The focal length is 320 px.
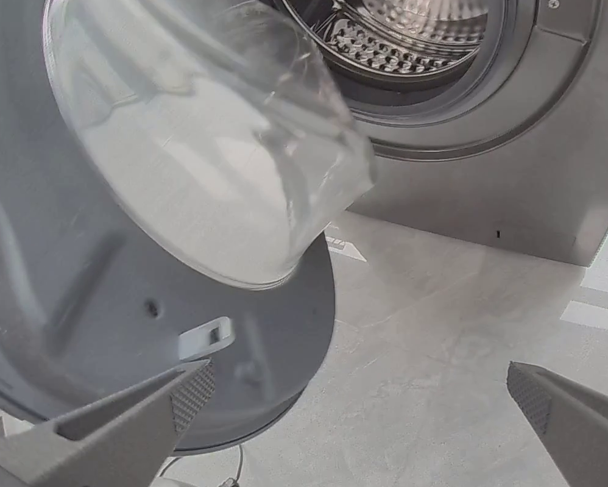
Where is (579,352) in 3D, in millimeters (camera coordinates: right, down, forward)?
(411, 182, 366)

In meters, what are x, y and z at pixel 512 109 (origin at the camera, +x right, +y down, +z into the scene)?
(0.204, -0.131, 0.254)

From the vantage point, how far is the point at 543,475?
1.050ft

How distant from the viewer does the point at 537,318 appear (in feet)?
1.396

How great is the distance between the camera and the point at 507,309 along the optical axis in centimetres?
46.0

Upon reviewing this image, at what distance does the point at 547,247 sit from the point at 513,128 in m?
0.253

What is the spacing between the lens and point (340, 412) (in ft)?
1.727

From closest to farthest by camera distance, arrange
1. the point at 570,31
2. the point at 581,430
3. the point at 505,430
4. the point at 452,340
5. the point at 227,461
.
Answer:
the point at 581,430 → the point at 570,31 → the point at 505,430 → the point at 452,340 → the point at 227,461

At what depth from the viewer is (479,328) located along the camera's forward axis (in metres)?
0.471

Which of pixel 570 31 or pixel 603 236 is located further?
pixel 603 236

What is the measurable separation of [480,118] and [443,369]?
1.287ft

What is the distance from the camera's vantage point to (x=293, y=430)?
1.812ft

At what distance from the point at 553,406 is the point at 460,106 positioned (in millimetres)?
308

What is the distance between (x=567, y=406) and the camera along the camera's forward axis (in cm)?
6.2

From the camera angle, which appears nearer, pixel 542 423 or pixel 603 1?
pixel 542 423

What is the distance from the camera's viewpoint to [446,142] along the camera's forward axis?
0.352m

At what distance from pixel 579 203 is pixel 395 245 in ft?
1.199

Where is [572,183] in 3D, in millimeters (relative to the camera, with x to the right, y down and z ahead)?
(304, -62, 279)

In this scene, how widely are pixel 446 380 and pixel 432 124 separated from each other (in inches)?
15.56

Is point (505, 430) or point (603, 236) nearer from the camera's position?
point (603, 236)

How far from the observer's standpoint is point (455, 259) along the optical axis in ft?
1.802

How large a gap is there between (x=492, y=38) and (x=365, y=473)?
610mm

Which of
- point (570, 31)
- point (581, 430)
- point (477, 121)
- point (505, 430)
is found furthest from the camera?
point (505, 430)
